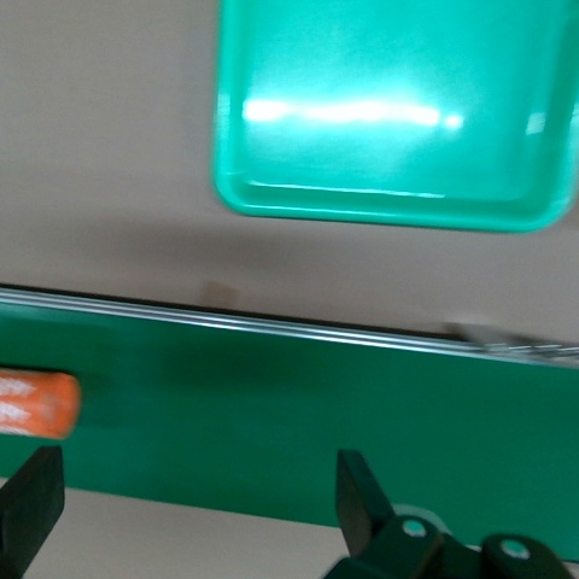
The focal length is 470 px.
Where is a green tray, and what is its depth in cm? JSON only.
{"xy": [437, 113], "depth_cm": 33.9}
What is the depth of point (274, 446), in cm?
34.1
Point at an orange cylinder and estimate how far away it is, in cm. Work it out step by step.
Position in the image: (5, 401)
Endpoints: (5, 432), (9, 369)
Span in pixels = √((9 - 5)² + (432 - 369)²) = 63 px
Actual span ≈ 4.4 cm
Distance from the camera = focal length × actual span / span in pixels = 470 × 4.4 / 63 = 32.8 cm
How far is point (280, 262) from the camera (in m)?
0.377
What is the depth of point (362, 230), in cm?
36.4
